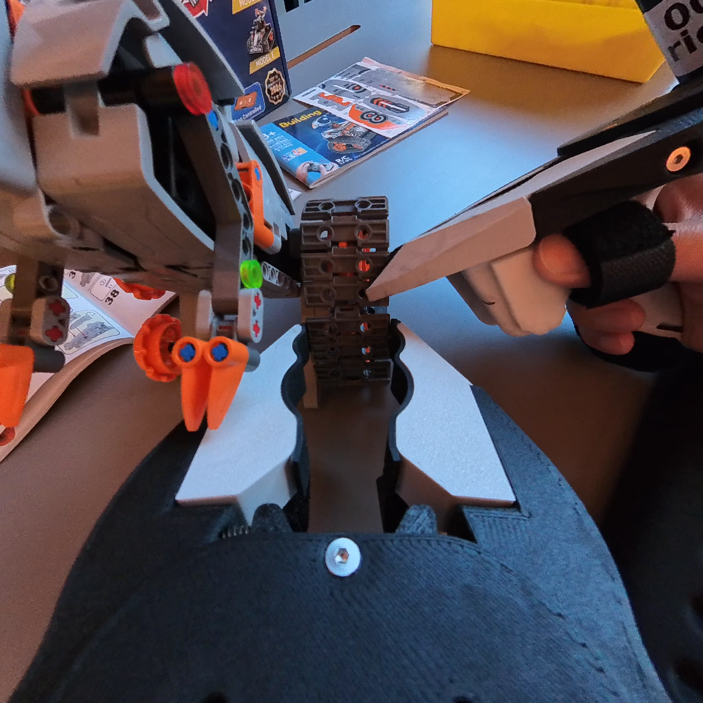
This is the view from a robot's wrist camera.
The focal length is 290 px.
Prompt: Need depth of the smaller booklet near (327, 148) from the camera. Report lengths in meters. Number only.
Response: 0.298

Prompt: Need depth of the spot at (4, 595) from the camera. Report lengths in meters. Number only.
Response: 0.140

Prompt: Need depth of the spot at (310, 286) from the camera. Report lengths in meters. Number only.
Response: 0.131

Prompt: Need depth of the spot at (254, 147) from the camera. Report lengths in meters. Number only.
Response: 0.121

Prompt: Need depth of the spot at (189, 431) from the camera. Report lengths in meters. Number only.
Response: 0.079

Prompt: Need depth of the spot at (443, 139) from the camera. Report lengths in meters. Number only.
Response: 0.294

